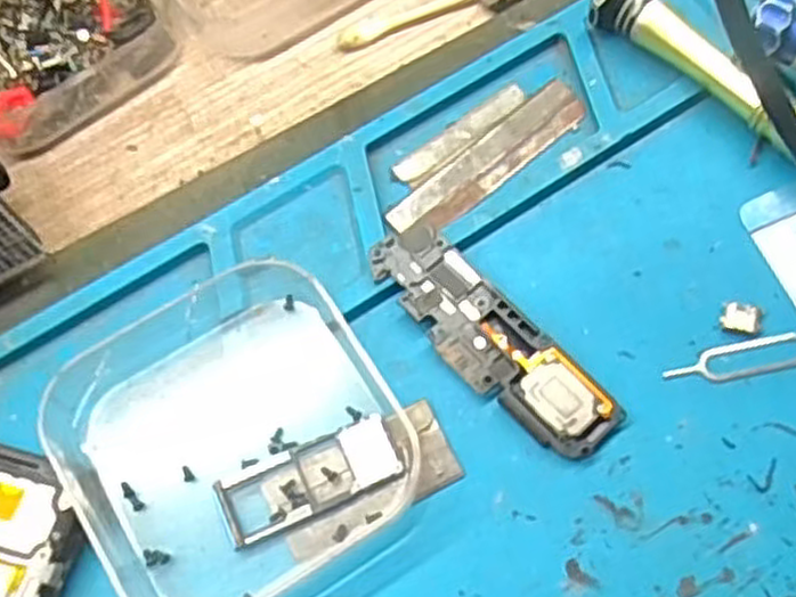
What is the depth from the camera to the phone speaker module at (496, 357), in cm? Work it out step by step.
Edges: (380, 241), (598, 447)
Physical size across the view ≈ 6.7 cm
Size in pixels = √((598 − 380)² + (447 − 241)²) = 300 px
Focal length ≈ 860 px
Depth = focal length × physical size / size in pixels = 860 × 6.7 / 300 = 19.2 cm
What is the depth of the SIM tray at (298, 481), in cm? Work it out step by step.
Edges: (224, 517), (392, 443)
Physical size across the view ≈ 3.8 cm
Size in pixels = √((392 − 224)² + (517 − 443)²) = 184 px
Depth = focal length × physical size / size in pixels = 860 × 3.8 / 184 = 17.8 cm
